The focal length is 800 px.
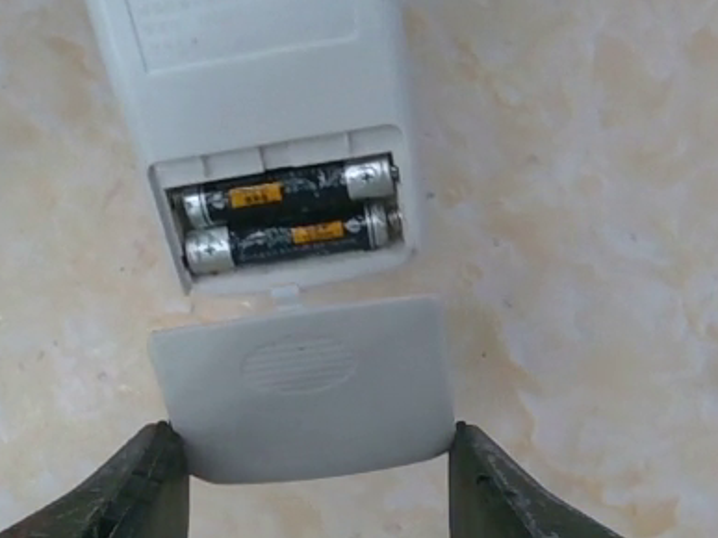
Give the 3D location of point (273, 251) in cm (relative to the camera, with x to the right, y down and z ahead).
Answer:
(-1.7, -0.3, 16.2)

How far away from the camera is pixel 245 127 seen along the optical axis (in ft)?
0.483

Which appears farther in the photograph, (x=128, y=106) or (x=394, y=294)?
(x=394, y=294)

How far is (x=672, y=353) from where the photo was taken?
28.5 centimetres

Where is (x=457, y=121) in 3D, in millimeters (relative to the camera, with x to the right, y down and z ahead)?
(34, -51, 287)

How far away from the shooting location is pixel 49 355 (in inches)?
10.82

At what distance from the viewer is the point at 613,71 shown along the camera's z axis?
0.291 m

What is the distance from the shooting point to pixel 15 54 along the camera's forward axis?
0.282 metres

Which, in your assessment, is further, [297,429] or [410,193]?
[410,193]

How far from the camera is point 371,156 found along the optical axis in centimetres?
15.3

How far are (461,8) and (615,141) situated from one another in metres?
0.072

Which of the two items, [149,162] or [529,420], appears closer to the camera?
[149,162]

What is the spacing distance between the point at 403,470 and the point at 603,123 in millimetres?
141

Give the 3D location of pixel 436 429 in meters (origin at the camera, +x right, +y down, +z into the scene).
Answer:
(0.013, 0.028, 0.136)

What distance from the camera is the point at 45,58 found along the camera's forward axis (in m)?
0.282

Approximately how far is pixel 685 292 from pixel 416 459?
185 mm

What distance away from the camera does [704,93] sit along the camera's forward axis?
0.292 meters

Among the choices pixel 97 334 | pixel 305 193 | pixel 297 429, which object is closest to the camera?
pixel 297 429

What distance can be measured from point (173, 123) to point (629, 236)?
192 mm

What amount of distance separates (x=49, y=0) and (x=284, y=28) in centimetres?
18.0

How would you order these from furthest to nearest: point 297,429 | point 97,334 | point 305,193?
point 97,334, point 305,193, point 297,429

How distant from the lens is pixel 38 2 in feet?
0.930

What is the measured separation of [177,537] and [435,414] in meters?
0.047
